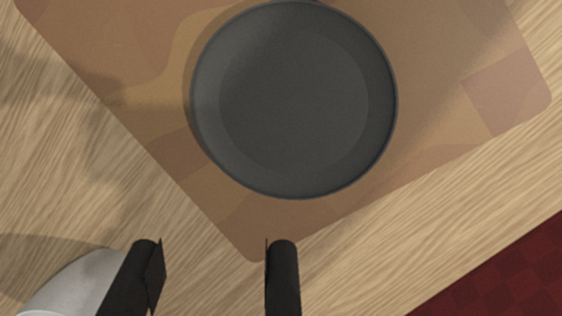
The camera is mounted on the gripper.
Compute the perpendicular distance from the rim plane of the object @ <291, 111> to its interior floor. roughly 0.009 metres
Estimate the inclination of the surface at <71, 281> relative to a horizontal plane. roughly 86°
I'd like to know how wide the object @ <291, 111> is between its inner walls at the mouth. roughly 0.163 metres
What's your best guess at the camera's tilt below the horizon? roughly 64°
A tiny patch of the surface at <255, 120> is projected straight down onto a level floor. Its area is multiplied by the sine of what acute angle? roughly 90°
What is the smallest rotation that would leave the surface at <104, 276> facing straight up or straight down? roughly 83°
